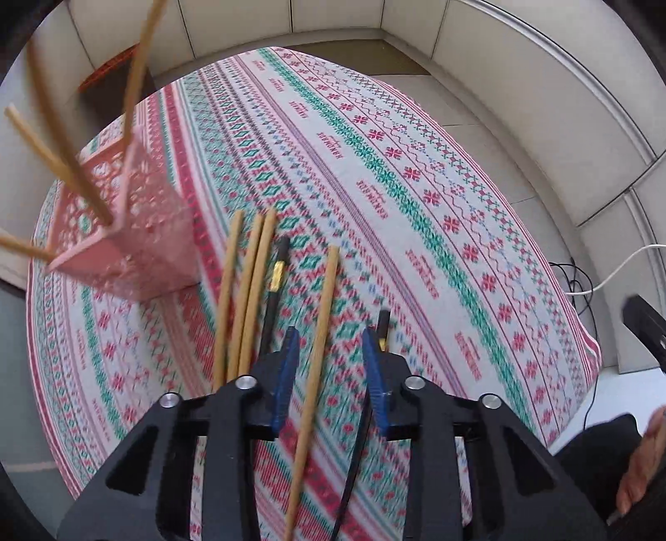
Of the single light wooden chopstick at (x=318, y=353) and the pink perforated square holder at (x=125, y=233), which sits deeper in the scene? the single light wooden chopstick
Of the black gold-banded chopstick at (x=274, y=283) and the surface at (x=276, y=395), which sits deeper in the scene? the black gold-banded chopstick at (x=274, y=283)
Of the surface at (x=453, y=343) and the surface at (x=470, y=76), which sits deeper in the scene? the surface at (x=470, y=76)
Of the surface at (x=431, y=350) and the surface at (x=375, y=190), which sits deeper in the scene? the surface at (x=375, y=190)
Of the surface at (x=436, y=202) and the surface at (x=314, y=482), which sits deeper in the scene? the surface at (x=436, y=202)
